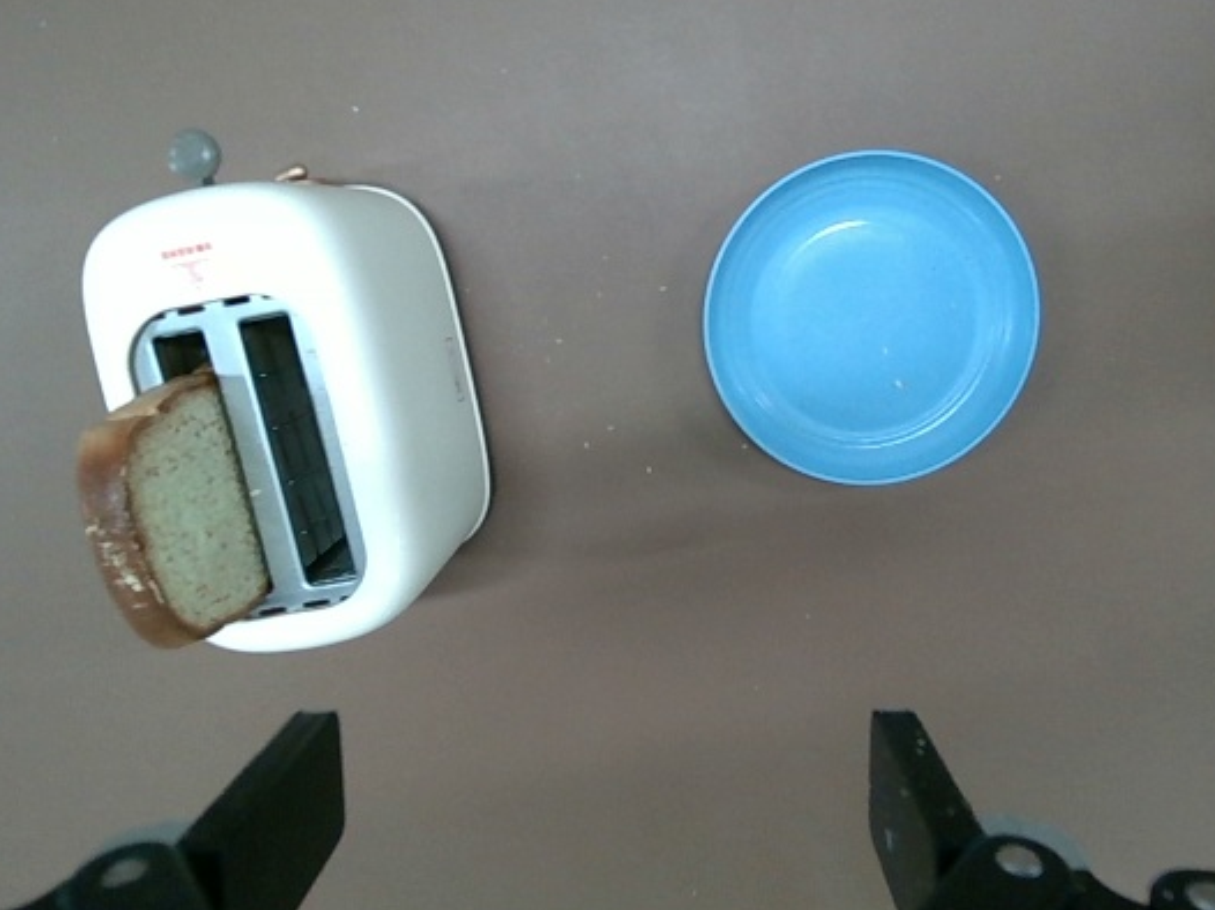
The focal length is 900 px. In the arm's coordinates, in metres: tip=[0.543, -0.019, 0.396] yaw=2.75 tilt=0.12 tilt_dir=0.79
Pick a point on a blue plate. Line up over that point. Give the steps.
Blue plate: at (871, 301)
Going straight down, the gripper lands at: (678, 361)
Offset right in the picture ≈ 0.118 m
Offset up in the picture ≈ 0.036 m
Picture right, in the arm's axes = (cos(yaw), sin(yaw)) = (cos(2.75), sin(2.75)) = (-0.924, 0.382)
Picture up, in the arm's axes = (-sin(yaw), cos(yaw)) = (-0.382, -0.924)
Move = offset right × picture right + offset up × picture up = 0.118 × (-0.924, 0.382) + 0.036 × (-0.382, -0.924) = (-0.123, 0.012) m
New position = tip + move = (0.543, -0.019) + (-0.123, 0.012) = (0.420, -0.007) m
Distance to move = √((-0.123)² + 0.012²) = 0.124 m
Lined up before moving (within 0.02 m)? 0.124 ≥ 0.02, so no
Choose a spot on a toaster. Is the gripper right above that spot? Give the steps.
Toaster: at (306, 289)
Going straight down, the gripper lands at: (678, 361)
Offset right in the picture ≈ -0.161 m
Offset up in the picture ≈ 0.061 m
Picture right, in the arm's axes = (cos(yaw), sin(yaw)) = (cos(2.75), sin(2.75)) = (-0.924, 0.382)
Picture up, in the arm's axes = (-sin(yaw), cos(yaw)) = (-0.382, -0.924)
Move = offset right × picture right + offset up × picture up = -0.161 × (-0.924, 0.382) + 0.061 × (-0.382, -0.924) = (0.125, -0.118) m
New position = tip + move = (0.543, -0.019) + (0.125, -0.118) = (0.668, -0.137) m
Distance to move = √(0.125² + (-0.118)²) = 0.172 m
Lined up (within 0.02 m)? 0.172 ≥ 0.02, so no
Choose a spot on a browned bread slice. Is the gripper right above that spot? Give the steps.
Browned bread slice: at (167, 513)
Going straight down, the gripper lands at: (678, 361)
Offset right in the picture ≈ -0.204 m
Offset up in the picture ≈ -0.025 m
Picture right, in the arm's axes = (cos(yaw), sin(yaw)) = (cos(2.75), sin(2.75)) = (-0.924, 0.382)
Picture up, in the arm's axes = (-sin(yaw), cos(yaw)) = (-0.382, -0.924)
Move = offset right × picture right + offset up × picture up = -0.204 × (-0.924, 0.382) + (-0.025) × (-0.382, -0.924) = (0.198, -0.055) m
New position = tip + move = (0.543, -0.019) + (0.198, -0.055) = (0.741, -0.074) m
Distance to move = √(0.198² + (-0.055)²) = 0.205 m
Lined up (within 0.02 m)? 0.205 ≥ 0.02, so no
